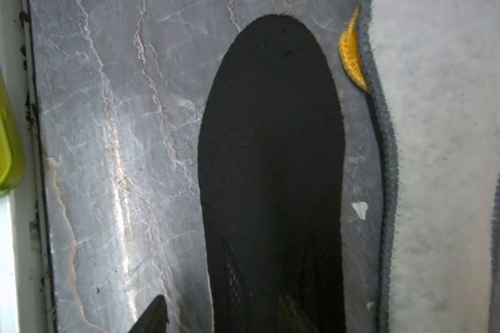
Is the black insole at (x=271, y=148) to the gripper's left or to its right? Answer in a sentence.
Horizontally, the black insole at (x=271, y=148) is offset from the gripper to the right.

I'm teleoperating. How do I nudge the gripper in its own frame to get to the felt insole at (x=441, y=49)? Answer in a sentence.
In the tool frame, the felt insole at (x=441, y=49) is offset from the fingertips by 12.0 cm right, 9.8 cm up and 7.6 cm forward.

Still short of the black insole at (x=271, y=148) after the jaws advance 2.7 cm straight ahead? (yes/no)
Yes

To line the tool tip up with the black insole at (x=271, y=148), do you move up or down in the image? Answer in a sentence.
To face the black insole at (x=271, y=148) head-on, the arm should shift in its camera frame up.

